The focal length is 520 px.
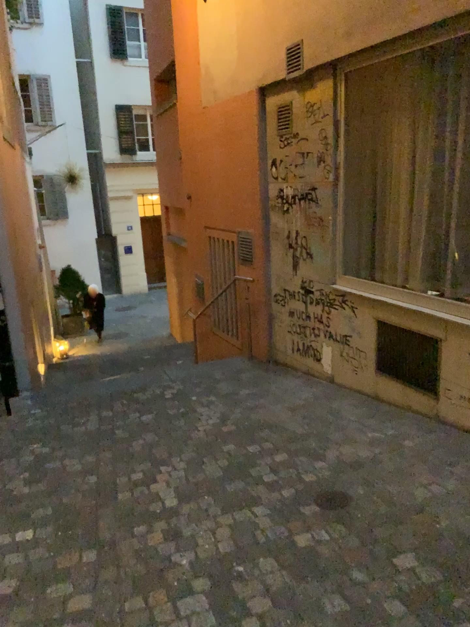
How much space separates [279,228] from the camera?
480 centimetres

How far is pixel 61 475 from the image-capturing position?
310 cm

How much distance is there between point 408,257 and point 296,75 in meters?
1.71

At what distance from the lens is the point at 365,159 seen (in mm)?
4004

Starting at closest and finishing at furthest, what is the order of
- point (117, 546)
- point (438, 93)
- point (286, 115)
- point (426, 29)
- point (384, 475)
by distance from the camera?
point (117, 546) → point (384, 475) → point (426, 29) → point (438, 93) → point (286, 115)

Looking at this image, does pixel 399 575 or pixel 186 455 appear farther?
pixel 186 455

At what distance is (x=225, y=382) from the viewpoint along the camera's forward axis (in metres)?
4.72

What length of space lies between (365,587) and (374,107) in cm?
318

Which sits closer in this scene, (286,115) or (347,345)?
(347,345)

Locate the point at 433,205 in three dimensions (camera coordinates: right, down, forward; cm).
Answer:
(134, -68, 350)

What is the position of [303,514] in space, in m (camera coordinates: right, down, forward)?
(0.33, 0.97, 2.44)

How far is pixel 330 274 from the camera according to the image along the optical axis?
427 cm

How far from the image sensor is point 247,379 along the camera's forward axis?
4750mm

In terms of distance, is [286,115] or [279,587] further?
[286,115]

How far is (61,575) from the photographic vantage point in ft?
7.12

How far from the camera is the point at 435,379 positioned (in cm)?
330

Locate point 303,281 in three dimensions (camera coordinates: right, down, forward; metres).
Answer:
(0.61, -0.22, 4.56)

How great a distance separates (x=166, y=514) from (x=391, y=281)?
2.37 meters

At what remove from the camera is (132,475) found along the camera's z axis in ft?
9.92

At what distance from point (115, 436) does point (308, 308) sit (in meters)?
1.95

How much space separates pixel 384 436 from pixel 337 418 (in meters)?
0.44

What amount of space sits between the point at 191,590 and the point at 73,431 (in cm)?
205

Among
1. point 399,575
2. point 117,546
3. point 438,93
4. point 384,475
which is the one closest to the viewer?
point 399,575
